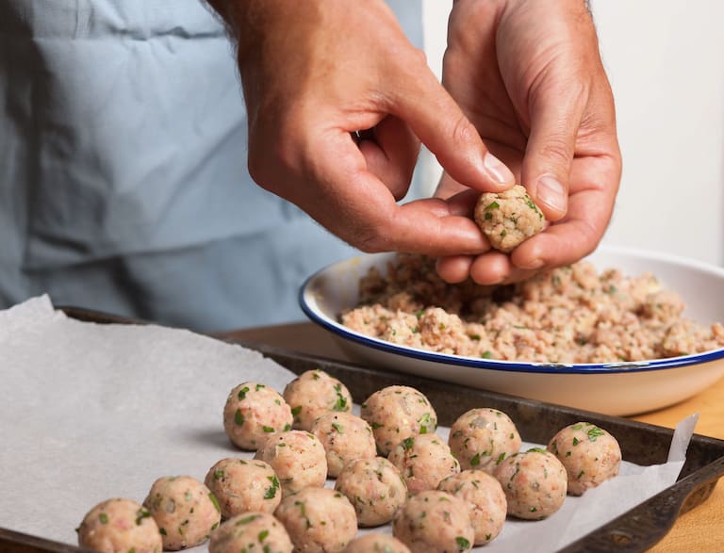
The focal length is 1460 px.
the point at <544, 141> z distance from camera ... 0.791 metres.
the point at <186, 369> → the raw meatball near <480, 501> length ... 0.237 metres.
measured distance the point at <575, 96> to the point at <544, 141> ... 0.041 metres.
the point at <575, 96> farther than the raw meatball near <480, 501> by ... 0.183 metres.
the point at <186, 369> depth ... 0.810 metres.
